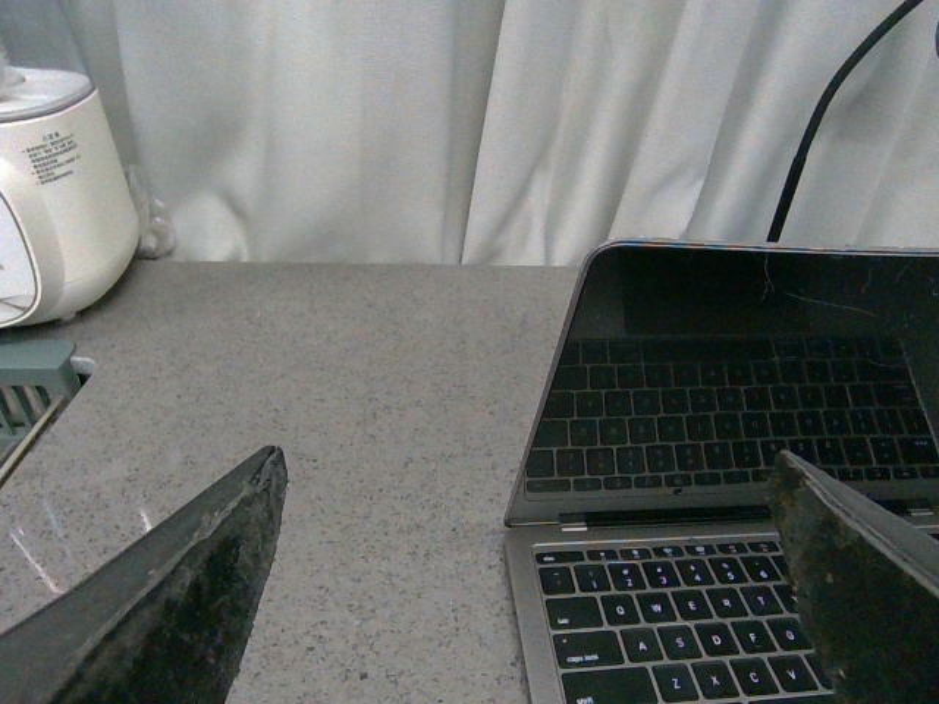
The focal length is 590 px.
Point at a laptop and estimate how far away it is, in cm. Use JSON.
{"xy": [704, 486], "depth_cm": 32.5}
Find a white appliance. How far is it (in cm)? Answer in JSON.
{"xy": [52, 192], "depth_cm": 43.9}
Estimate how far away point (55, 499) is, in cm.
34.6
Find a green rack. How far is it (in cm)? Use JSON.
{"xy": [30, 387], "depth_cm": 45.8}
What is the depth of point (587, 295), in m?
0.20
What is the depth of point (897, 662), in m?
0.07
